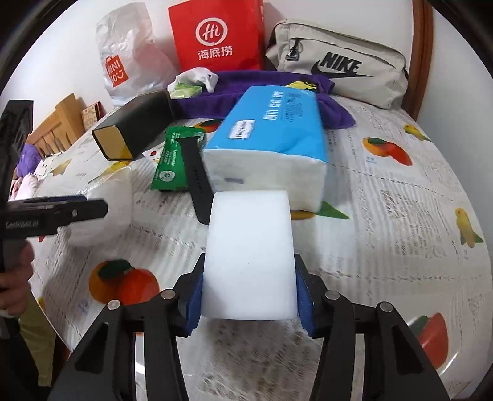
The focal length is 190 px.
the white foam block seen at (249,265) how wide ~0.050 m
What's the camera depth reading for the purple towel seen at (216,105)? ~0.254 m
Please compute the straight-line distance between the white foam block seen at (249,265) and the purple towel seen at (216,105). ~0.249 m
